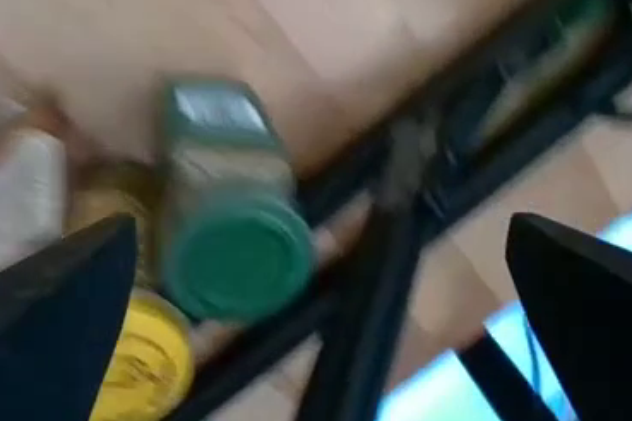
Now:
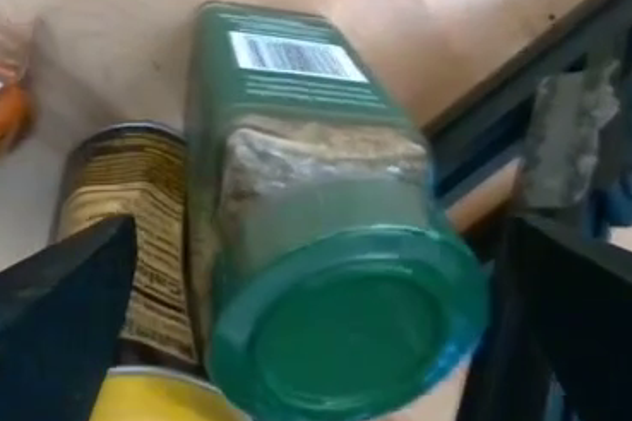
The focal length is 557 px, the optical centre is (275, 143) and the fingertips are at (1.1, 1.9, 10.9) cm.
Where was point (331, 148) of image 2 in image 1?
[233, 161]
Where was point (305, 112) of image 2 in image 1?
[222, 143]
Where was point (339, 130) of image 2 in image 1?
[240, 154]
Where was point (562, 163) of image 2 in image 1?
[401, 179]
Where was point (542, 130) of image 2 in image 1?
[391, 160]
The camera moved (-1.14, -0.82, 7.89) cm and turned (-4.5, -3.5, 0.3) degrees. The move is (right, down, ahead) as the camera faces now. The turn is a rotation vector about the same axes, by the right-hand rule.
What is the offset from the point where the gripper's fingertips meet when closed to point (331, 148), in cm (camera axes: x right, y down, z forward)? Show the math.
In image 1: (233, 161)
Lens distortion: small
Without the rotation = (233, 161) rotated by (4.5, 3.5, -0.3) degrees = (267, 117)
Disparity in x = 267 − 331 = -64 px
Pixels from centre = 267 − 275 = -8 px
Depth = (focal length × move right − pixels from centre × move ahead) ÷ disparity = (557 × (-1.14) − (-8) × 7.89) ÷ (-64) = (-634.98 − (-63.12)) ÷ (-64) = -571.86 ÷ (-64) = 8.9 cm
Right of the camera = (x − centre x) × depth ÷ focal length = (331 − 275) × 8.9 ÷ 557 = 0.9 cm
Down from the camera = (y − centre y) × depth ÷ focal length = (148 − 143) × 8.9 ÷ 557 = 0.1 cm
Offset = (right, down, depth) − fingertips = (0.9, 0.1, 8.9) − (1.1, 1.9, 10.9) = (-0.2, -1.8, -2.0) cm
Between the fingers? no
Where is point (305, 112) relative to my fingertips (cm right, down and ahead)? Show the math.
In image 1: (222, 143)
Lens distortion: small
Without the rotation = (222, 143) rotated by (4.5, 3.5, -0.3) degrees = (256, 99)
Disparity in x = 256 − 305 = -49 px
Pixels from centre = 256 − 275 = -19 px
Depth = (focal length × move right − pixels from centre × move ahead) ÷ disparity = (557 × (-1.14) − (-19) × 7.89) ÷ (-49) = (-634.98 − (-149.91)) ÷ (-49) = -485.07 ÷ (-49) = 9.9 cm
Right of the camera = (x − centre x) × depth ÷ focal length = (305 − 275) × 9.9 ÷ 557 = 0.5 cm
Down from the camera = (y − centre y) × depth ÷ focal length = (112 − 143) × 9.9 ÷ 557 = -0.6 cm
Offset = (right, down, depth) − fingertips = (0.5, -0.6, 9.9) − (1.1, 1.9, 10.9) = (-0.6, -2.5, -1.0) cm
Between the fingers? no
